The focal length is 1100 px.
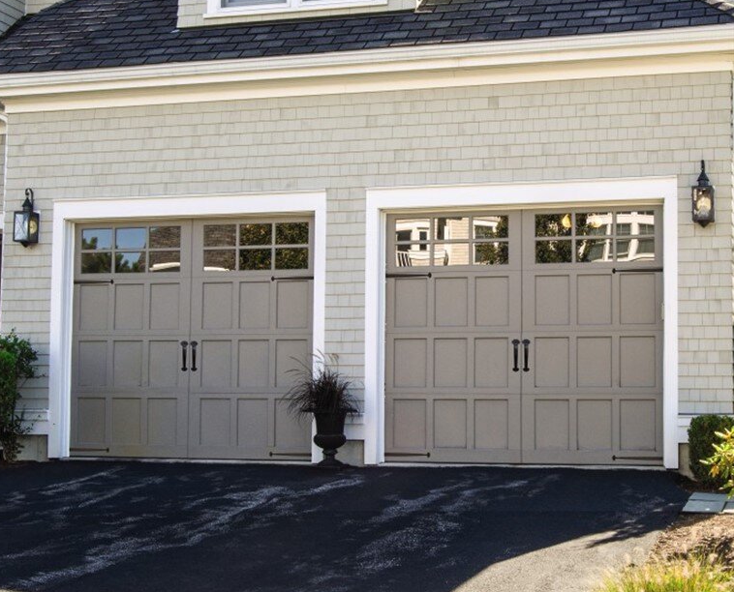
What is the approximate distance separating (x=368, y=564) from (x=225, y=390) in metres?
4.70

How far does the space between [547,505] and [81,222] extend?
5944mm

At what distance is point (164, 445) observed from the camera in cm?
1113

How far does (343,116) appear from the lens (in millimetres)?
10691

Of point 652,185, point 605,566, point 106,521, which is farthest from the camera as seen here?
point 652,185

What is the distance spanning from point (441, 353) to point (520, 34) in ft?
10.1

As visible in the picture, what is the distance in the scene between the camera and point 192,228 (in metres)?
11.2

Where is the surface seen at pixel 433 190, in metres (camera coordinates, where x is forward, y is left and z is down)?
(10.40, -0.63, -1.00)

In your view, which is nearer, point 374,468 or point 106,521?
point 106,521

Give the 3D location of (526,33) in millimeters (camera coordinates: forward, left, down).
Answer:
(10134, -1469, -2424)

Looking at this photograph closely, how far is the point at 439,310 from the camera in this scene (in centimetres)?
1044

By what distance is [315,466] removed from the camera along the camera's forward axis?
10.3 meters

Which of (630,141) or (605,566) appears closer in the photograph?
(605,566)

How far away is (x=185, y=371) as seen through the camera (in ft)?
36.4

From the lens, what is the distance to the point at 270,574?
6393mm

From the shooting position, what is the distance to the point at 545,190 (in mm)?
10123

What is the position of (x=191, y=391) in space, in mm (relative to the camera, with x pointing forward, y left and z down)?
(11073, 1770, 961)

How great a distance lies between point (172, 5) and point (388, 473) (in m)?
5.80

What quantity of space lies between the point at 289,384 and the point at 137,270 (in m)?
2.05

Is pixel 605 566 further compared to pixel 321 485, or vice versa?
pixel 321 485

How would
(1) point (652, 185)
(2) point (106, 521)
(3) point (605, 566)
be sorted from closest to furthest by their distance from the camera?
(3) point (605, 566) → (2) point (106, 521) → (1) point (652, 185)

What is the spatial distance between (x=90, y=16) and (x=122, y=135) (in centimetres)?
185

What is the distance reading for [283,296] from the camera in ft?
35.7
